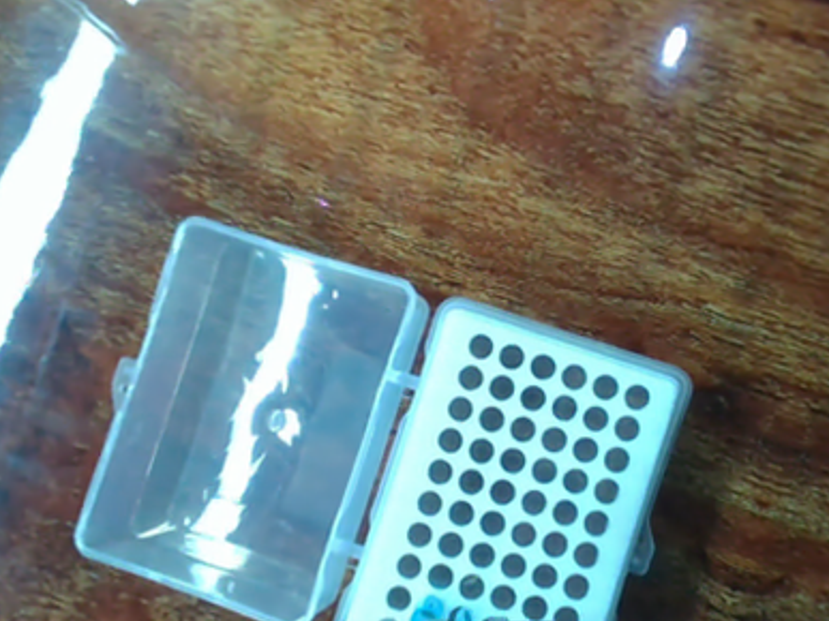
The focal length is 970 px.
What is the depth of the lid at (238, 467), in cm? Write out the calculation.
Physical size ≈ 12.9 cm
Edges: (199, 596), (304, 252)
Size in the image = √((304 - 199)² + (596 - 252)²) = 360 px
Depth = focal length × physical size / size in the image = 970 × 12.9 / 360 = 34.8 cm
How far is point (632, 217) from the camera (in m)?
0.364
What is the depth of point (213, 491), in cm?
36.0
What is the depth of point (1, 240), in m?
0.364
